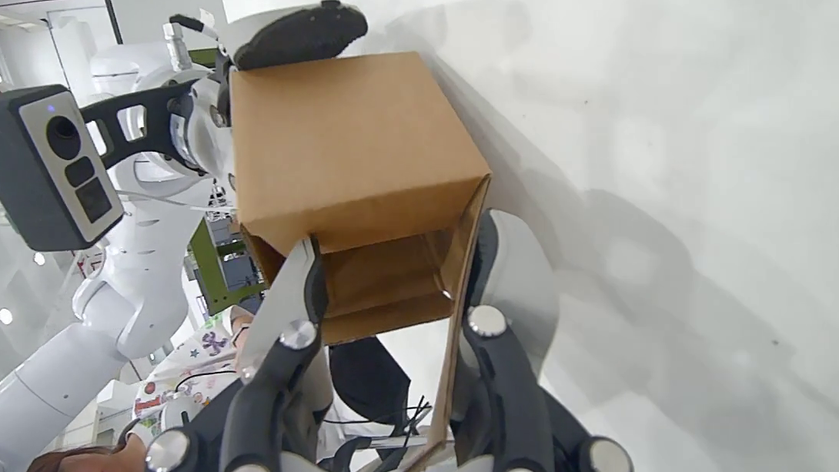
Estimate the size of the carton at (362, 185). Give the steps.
Actual size ≈ 11.6 cm
Opposite edges: (345, 58), (383, 332)
Size in pixels = √((383 - 345)² + (332 - 58)²) = 277 px
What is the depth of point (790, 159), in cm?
6.9
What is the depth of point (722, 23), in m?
0.072
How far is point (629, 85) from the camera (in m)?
0.094
